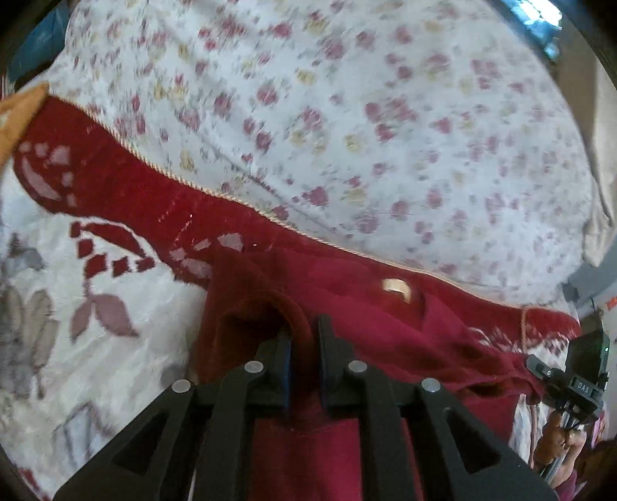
(1) Which has the larger distance to the camera, point x=164, y=369 or point x=313, y=253?
Solution: Point x=313, y=253
(2) How far does the camera sit from point x=201, y=227? [cm]
Solution: 24.2 cm
(3) Figure out the depth difference between point x=196, y=222 and the closer point x=192, y=360
[cm]
Solution: 9.5 cm
(4) In this picture, how far from the camera is point x=197, y=269? [cm]
Solution: 19.7 cm
